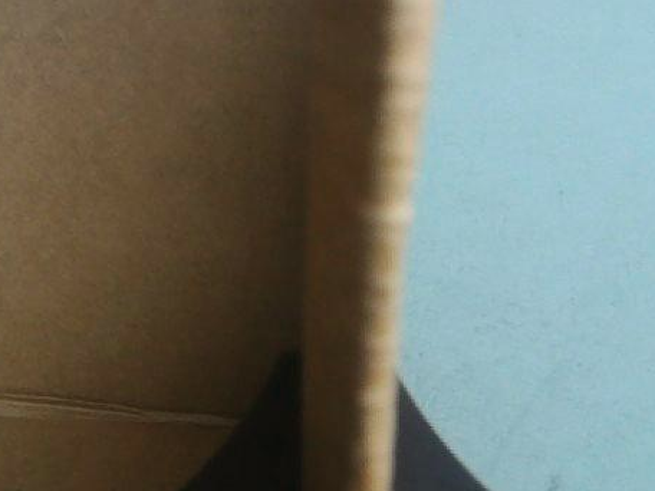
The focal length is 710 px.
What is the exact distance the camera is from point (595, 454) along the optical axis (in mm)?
358

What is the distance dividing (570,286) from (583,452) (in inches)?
3.23

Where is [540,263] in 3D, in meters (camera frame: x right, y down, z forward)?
(0.111, 0.009, 0.370)

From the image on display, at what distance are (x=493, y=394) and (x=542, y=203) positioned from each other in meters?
0.103

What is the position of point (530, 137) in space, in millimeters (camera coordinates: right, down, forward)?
(109, -58, 381)

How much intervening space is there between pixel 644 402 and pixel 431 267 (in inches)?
5.01

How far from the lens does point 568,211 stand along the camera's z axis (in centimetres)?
37.7

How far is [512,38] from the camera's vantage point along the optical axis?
38.9 centimetres

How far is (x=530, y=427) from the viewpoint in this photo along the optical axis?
355 mm

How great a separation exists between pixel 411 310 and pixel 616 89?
0.173 m

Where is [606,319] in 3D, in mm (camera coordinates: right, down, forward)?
(144, 38, 371)

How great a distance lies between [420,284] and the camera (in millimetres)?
358

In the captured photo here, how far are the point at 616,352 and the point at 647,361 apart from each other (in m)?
0.017

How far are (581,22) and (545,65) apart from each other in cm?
3.6

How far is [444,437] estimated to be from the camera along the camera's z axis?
1.138 ft

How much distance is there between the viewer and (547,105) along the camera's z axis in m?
0.386

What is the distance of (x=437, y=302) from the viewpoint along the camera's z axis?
0.358m

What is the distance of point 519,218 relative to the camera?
0.372 m
